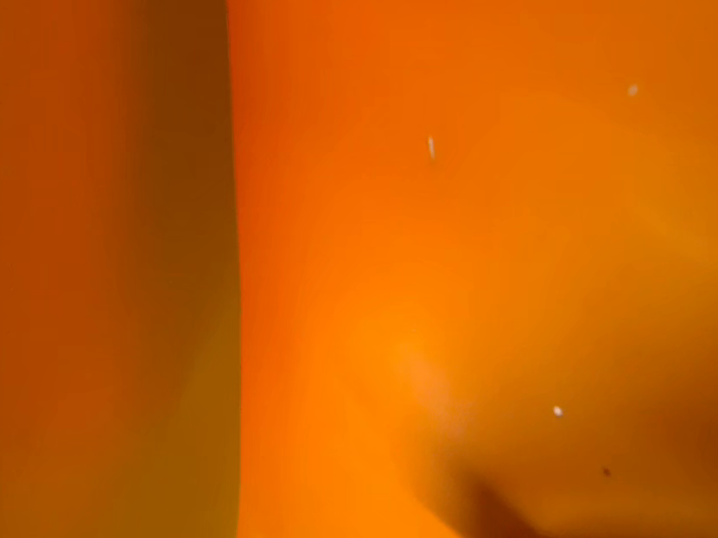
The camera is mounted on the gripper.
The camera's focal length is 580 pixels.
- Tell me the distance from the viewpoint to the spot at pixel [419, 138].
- 7cm
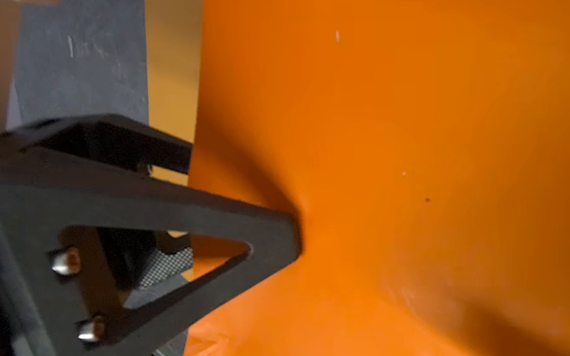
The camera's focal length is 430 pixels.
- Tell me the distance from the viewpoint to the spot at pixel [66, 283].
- 14cm
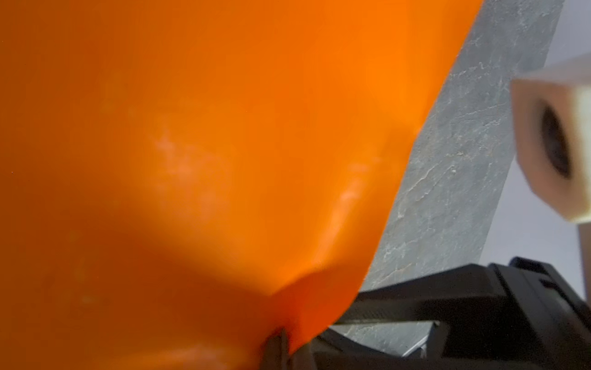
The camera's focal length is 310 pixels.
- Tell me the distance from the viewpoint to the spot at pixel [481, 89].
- 32cm
